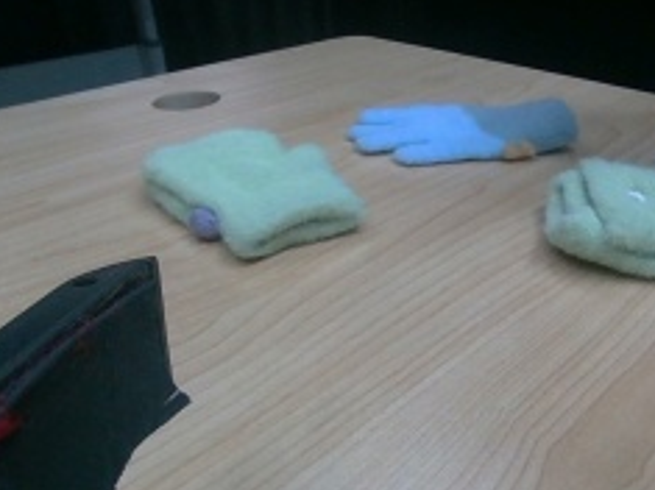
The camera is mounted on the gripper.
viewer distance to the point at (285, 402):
184 mm
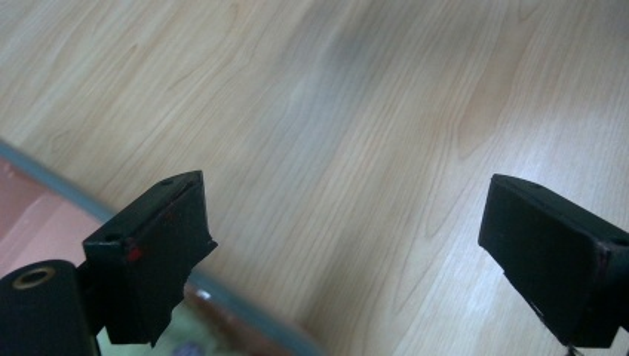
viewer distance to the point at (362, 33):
256 mm
